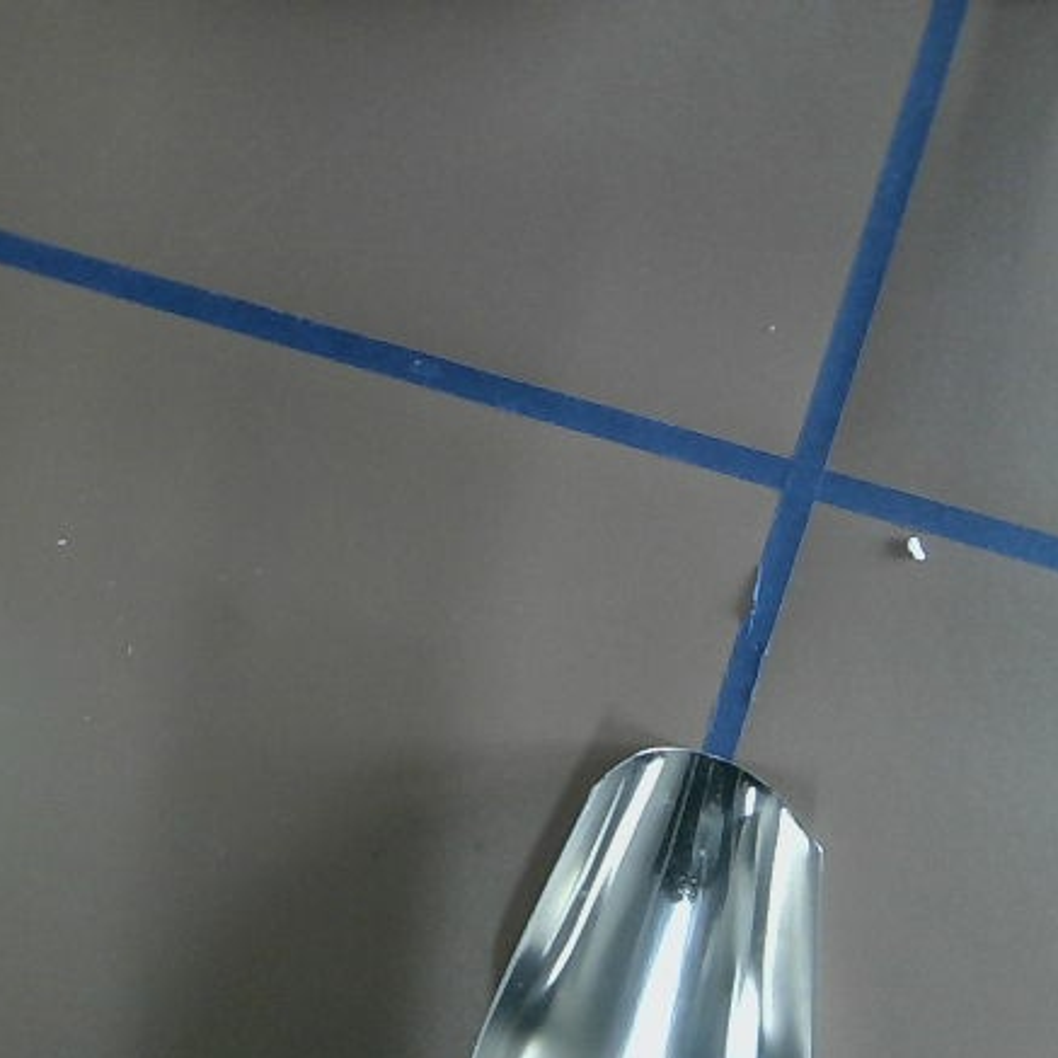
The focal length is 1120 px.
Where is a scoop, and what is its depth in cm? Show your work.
Pixel: (650, 1027)
Opposite edges: (516, 952), (811, 965)
Size in the image = sqrt((811 - 516)**2 + (965 - 952)**2) = 295 px
Actual size ~ 8.8 cm
Distance from the camera = focal length * actual size / size in the image = 1120 * 8.8 / 295 = 33.4 cm
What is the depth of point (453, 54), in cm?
33.7
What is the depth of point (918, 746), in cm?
34.3
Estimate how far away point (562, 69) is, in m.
0.336
